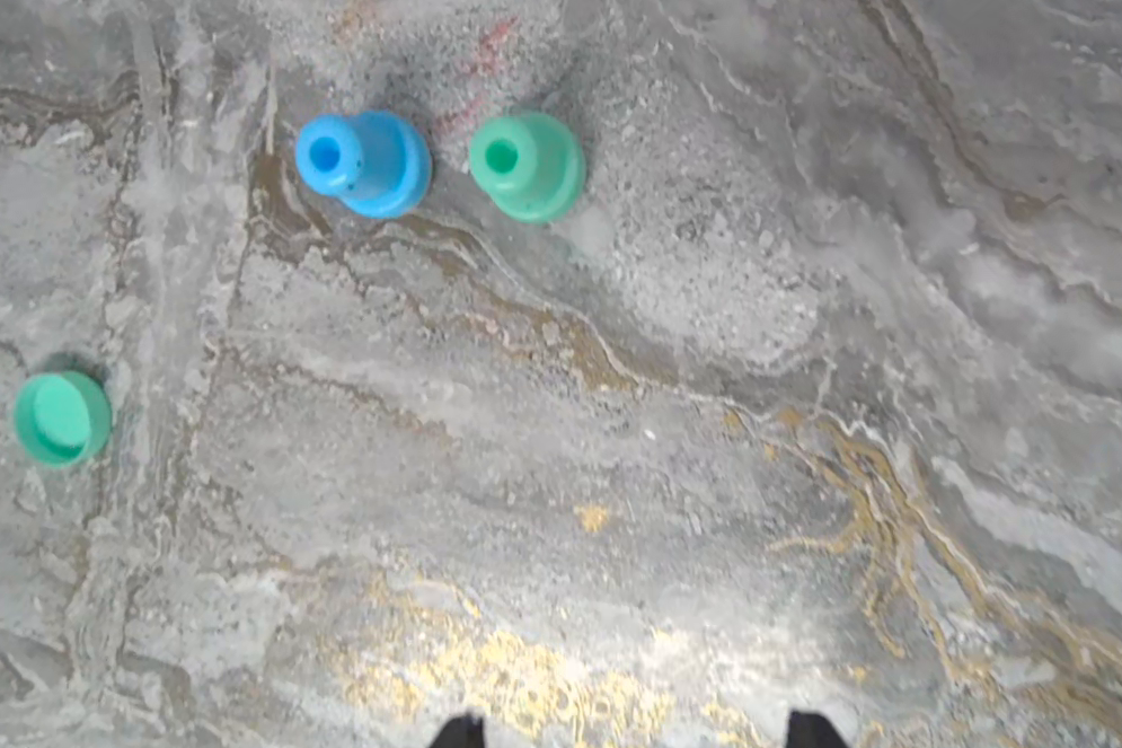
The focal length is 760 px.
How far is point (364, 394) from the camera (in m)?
0.219
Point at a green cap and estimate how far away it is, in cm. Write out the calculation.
Location: (61, 408)
Edges: (62, 372), (62, 466)
Apparent size = 466 − 372 = 94 px
Real size ≈ 2.8 cm
Depth = focal length × real size ÷ apparent size = 760 × 2.8 ÷ 94 = 22.6 cm
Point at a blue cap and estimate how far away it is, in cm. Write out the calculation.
Location: (362, 155)
Edges: (297, 164), (430, 164)
Apparent size = 430 − 297 = 133 px
Real size ≈ 3.3 cm
Depth = focal length × real size ÷ apparent size = 760 × 3.3 ÷ 133 = 18.9 cm
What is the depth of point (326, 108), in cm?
21.3
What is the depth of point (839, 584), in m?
0.207
